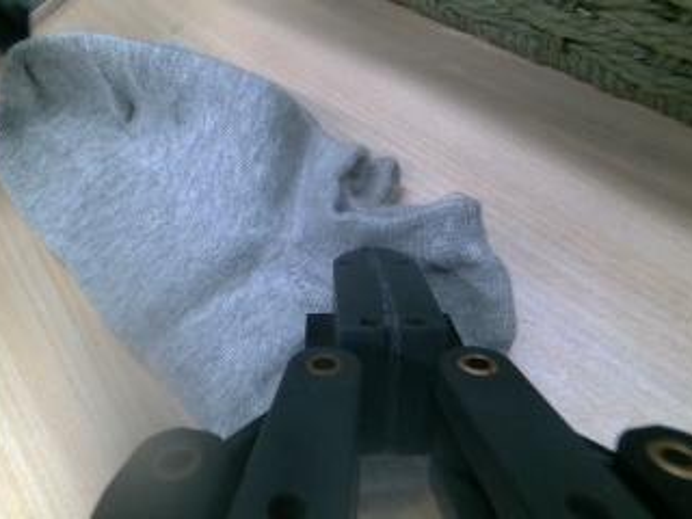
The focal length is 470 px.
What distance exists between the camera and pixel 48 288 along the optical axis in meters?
0.14

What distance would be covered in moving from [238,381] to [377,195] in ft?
0.18

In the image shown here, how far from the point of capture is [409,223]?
10.1 cm

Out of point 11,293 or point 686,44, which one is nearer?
point 686,44

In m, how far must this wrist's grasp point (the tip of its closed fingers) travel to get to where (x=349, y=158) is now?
0.03

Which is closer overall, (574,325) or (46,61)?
(574,325)

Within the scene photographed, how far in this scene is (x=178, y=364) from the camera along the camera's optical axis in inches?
4.19

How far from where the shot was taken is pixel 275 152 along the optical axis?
0.390 feet

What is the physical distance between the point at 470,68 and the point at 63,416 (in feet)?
0.50

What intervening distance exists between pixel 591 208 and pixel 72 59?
5.65 inches

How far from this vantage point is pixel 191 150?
12.9 centimetres

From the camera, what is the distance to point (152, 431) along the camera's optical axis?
0.12 m

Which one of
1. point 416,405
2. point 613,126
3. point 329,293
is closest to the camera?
point 416,405

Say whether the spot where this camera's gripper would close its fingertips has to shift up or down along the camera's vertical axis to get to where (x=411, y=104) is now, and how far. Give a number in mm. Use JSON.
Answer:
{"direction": "up", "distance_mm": 53}

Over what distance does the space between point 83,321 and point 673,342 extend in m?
0.15

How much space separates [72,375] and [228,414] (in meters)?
0.06

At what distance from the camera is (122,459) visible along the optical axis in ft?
0.38

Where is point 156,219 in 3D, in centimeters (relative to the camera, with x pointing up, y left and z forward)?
(1.1, 5.1, 12.5)

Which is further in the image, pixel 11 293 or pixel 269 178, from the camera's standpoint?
pixel 11 293

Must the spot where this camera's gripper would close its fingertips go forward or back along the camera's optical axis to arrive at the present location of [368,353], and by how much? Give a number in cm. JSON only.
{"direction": "back", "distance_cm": 4.2}

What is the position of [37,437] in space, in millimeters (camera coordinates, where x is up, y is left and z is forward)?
(-48, 84, 124)

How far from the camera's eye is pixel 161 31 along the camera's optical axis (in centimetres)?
18.4

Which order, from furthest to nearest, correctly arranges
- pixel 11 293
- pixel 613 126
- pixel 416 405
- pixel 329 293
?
1. pixel 11 293
2. pixel 613 126
3. pixel 329 293
4. pixel 416 405

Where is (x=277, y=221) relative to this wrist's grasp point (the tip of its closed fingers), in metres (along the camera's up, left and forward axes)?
(0.015, 0.022, 0.002)

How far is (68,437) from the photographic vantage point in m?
0.12

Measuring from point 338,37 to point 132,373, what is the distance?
12.5cm

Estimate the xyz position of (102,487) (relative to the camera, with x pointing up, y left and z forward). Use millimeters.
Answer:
(-56, 60, 114)
